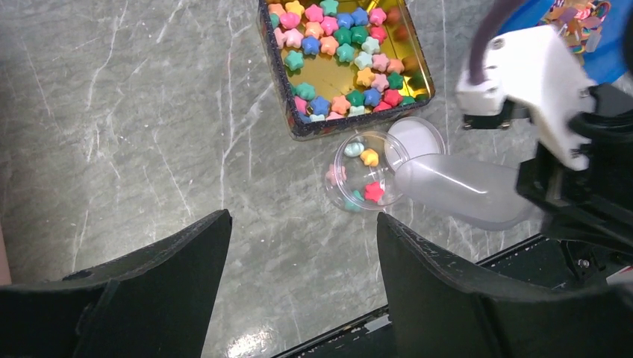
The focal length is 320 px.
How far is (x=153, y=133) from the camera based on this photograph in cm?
34.2

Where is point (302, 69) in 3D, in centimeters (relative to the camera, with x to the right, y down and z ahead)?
(-1.6, -13.5, 39.1)

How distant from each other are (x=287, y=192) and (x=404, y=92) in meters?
0.198

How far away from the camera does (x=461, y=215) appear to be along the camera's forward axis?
0.290 metres

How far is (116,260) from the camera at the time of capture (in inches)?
3.38

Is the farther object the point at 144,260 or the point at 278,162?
the point at 278,162

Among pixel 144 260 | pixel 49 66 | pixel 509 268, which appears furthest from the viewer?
pixel 509 268

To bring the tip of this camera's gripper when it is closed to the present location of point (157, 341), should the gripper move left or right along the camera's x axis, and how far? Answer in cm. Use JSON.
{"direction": "left", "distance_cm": 3.5}

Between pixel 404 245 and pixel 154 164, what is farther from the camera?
pixel 154 164

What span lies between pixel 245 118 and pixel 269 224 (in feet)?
0.408

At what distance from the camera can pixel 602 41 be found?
44.0 cm

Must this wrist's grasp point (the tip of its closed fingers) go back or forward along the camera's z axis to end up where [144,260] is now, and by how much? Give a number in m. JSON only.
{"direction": "back", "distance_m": 0.063}

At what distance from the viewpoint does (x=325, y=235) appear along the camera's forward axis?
370 mm

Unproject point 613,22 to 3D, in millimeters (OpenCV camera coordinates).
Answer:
(404, -215, 434)

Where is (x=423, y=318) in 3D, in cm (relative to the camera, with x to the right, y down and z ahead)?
(2.9, 3.7, 8.6)

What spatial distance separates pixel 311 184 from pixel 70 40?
0.982 feet

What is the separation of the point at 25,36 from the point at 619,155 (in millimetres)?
500

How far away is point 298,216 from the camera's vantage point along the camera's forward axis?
36.5 centimetres

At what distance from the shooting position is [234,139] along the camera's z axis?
36.2cm

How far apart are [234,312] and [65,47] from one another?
0.330m

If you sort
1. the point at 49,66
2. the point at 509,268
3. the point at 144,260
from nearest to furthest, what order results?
1. the point at 144,260
2. the point at 49,66
3. the point at 509,268

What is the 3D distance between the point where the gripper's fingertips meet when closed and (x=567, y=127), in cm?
14.7

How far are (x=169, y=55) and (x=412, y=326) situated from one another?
1.232 ft

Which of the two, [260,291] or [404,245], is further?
[260,291]

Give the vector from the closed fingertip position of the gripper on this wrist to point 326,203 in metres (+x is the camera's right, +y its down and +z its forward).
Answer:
(0.019, 0.009, 0.227)

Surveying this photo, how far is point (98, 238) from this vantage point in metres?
0.314

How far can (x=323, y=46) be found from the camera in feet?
1.295
